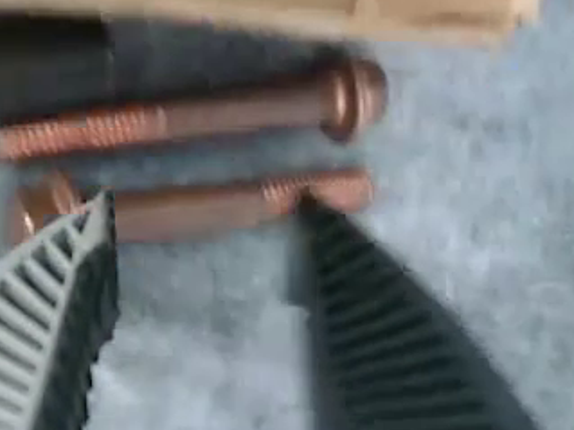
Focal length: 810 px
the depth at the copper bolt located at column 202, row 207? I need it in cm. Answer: 15.3 cm
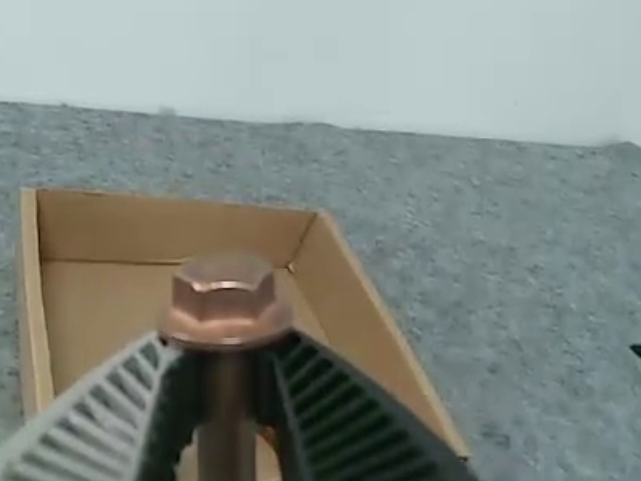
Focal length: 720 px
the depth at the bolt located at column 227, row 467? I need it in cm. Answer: 12.5 cm
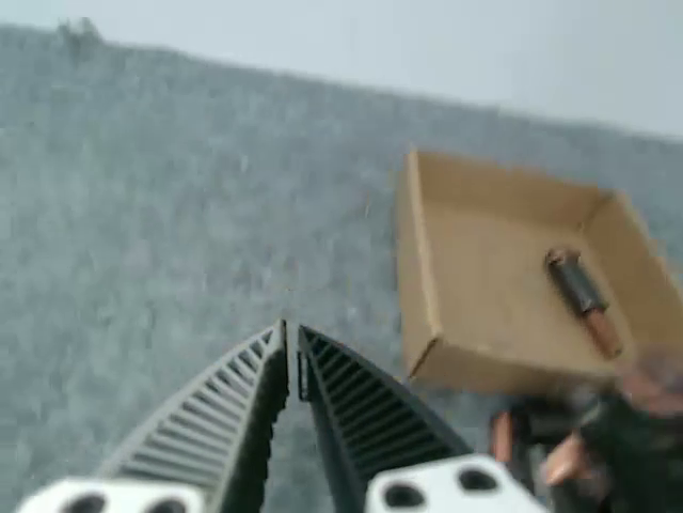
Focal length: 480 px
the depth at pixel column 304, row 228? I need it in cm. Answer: 30.9 cm
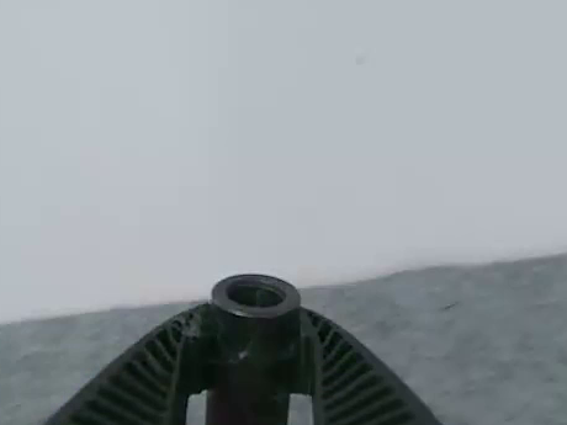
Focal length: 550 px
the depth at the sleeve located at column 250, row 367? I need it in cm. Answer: 11.1 cm
